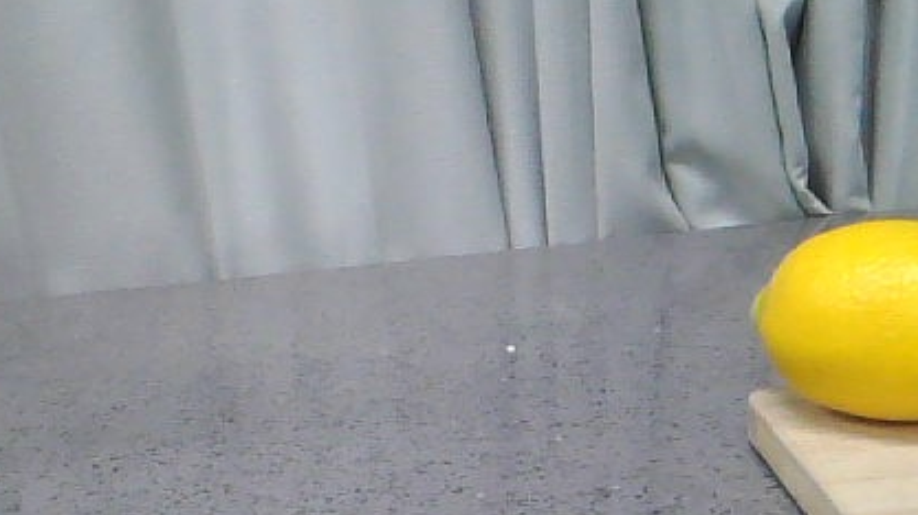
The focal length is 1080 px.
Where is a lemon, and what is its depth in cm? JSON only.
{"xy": [912, 318], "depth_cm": 32.2}
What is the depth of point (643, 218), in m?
0.70
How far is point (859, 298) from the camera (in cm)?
33.0
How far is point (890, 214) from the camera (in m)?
0.69
